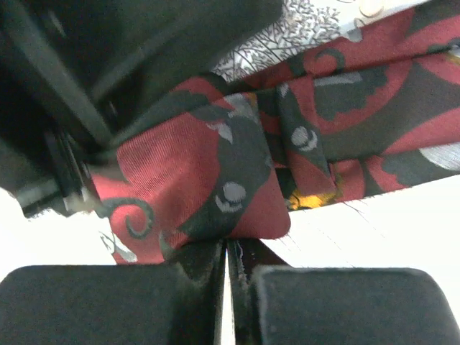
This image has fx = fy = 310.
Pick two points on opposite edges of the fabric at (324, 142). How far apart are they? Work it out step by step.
Actual span ≈ 6.1 cm
Edges: (297, 55), (343, 200)
Apparent span = √((343 − 297)² + (200 − 55)²) = 152 px
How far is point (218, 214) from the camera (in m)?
0.10
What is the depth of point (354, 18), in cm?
11.7
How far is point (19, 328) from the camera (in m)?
0.03
